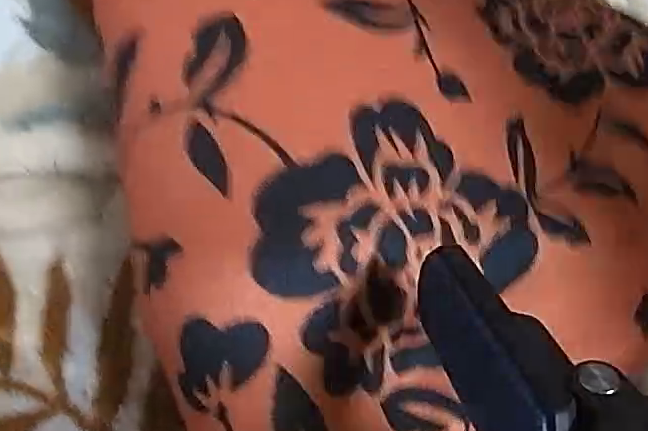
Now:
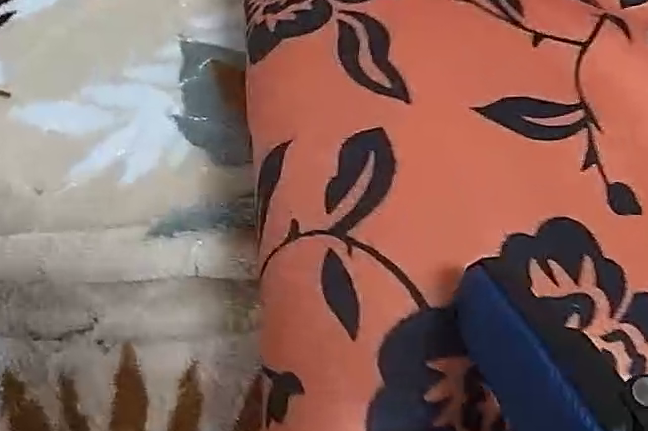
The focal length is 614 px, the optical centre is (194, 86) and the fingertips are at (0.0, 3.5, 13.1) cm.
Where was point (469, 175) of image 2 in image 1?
[315, 55]
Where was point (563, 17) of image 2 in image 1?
out of view
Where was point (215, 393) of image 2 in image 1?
[82, 284]
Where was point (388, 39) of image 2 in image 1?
out of view
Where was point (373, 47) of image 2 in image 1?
out of view
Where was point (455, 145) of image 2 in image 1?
[301, 31]
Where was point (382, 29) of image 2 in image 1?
out of view
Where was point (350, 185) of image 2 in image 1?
[205, 62]
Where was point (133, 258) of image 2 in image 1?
out of view
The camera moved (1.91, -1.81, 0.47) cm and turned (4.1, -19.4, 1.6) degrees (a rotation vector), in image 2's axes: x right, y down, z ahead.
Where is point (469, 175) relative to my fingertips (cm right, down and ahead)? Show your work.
Match in image 1: (315, 55)
Lens distortion: too large to triangulate
Depth ≈ 13.2 cm
Right of the camera ≈ 6.4 cm
Down from the camera ≈ 2.1 cm
Offset = (right, down, depth) − fingertips = (6.4, 2.1, 13.2) − (0.0, 3.5, 13.1) = (6.4, -1.4, 0.1) cm
Would closing now pinch that exact spot? no
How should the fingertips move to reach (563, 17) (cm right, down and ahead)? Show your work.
Match in image 1: out of view, so can't triangulate
Depth ≈ 17.0 cm
Right of the camera ≈ 11.8 cm
Down from the camera ≈ -2.2 cm
Offset = (right, down, depth) − fingertips = (11.8, -2.2, 17.0) − (0.0, 3.5, 13.1) = (11.8, -5.7, 3.9) cm
Would closing now pinch that exact spot? no
